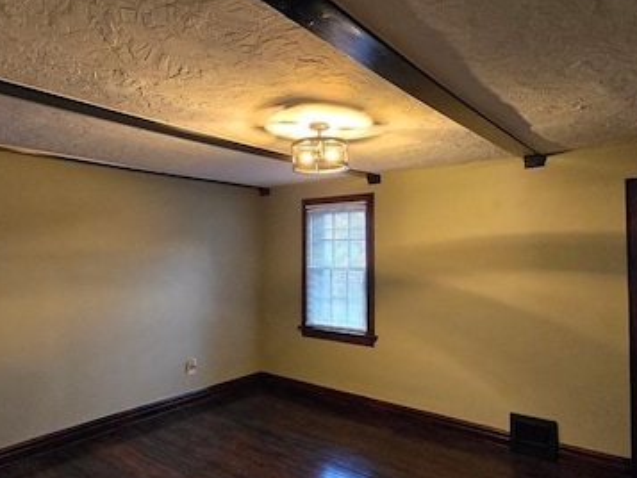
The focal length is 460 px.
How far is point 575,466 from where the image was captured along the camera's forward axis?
324 cm

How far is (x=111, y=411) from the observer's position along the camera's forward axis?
3.72 m

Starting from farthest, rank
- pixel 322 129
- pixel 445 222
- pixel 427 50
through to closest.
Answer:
pixel 445 222
pixel 322 129
pixel 427 50

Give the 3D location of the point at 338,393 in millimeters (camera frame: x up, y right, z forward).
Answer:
(-1529, 178, 4524)

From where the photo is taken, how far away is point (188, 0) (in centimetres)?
123

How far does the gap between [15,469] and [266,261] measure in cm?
295

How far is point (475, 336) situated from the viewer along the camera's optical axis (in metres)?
3.74

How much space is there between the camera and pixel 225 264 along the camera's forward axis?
4803mm

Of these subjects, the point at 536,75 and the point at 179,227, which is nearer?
the point at 536,75

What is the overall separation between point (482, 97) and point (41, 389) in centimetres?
352

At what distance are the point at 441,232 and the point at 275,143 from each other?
1787 millimetres

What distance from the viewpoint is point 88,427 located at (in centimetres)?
354

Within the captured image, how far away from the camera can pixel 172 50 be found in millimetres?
1535

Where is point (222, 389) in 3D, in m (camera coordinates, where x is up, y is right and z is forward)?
(-1.56, -1.01, 4.66)

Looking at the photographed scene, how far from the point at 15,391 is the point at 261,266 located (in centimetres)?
267

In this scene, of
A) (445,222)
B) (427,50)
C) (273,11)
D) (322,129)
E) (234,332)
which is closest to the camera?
(273,11)

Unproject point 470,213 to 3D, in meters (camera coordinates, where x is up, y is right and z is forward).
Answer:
(0.21, 1.23, 3.82)

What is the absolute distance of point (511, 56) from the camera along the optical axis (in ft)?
5.41

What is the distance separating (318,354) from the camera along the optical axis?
4690 mm

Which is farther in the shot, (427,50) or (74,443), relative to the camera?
(74,443)

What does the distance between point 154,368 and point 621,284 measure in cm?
373

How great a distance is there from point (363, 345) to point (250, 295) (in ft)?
4.69

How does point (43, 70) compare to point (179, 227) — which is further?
point (179, 227)
